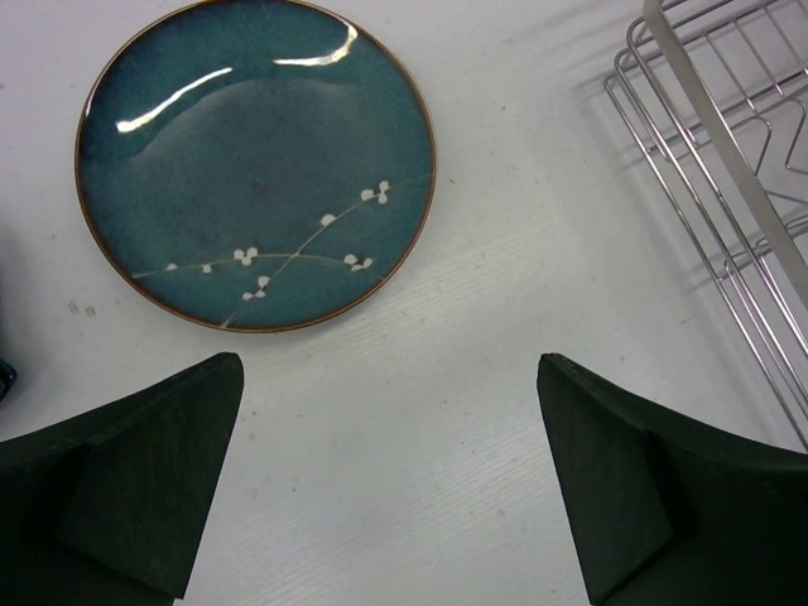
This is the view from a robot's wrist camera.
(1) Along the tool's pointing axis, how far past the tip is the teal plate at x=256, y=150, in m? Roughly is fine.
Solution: 0.21 m
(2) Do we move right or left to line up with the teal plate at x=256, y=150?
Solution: left
